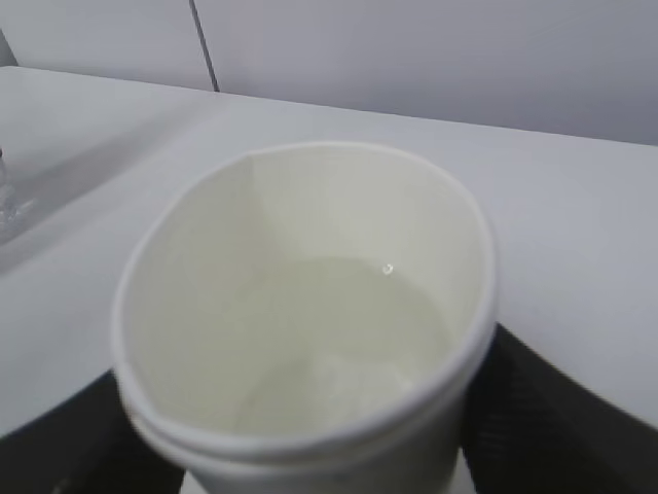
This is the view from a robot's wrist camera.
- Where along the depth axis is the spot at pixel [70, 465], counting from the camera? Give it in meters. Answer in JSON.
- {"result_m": 0.063}
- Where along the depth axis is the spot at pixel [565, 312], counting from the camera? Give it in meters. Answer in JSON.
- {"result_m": 0.182}
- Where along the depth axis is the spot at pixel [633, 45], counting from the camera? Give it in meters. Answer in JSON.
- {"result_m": 0.275}
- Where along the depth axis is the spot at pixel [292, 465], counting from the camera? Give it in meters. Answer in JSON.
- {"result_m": 0.067}
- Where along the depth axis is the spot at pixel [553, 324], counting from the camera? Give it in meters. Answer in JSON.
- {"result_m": 0.179}
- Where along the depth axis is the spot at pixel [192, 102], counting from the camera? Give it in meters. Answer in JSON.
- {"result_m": 0.445}
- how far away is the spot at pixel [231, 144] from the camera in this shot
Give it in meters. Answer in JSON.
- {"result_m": 0.359}
